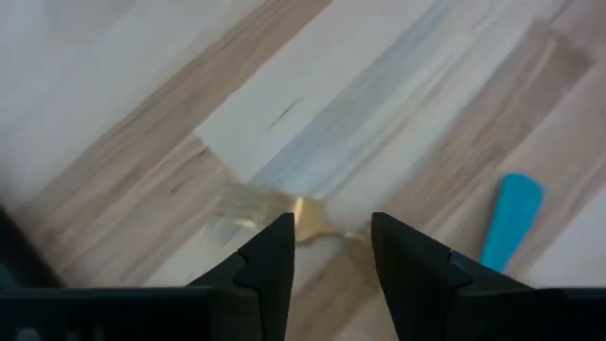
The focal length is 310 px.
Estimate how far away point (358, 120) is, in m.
0.17
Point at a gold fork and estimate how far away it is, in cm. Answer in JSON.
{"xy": [251, 205], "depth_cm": 16.3}
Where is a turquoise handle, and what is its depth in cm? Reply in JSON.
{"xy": [518, 205], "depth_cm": 15.1}
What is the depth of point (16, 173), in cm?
17.2
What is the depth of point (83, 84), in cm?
18.0
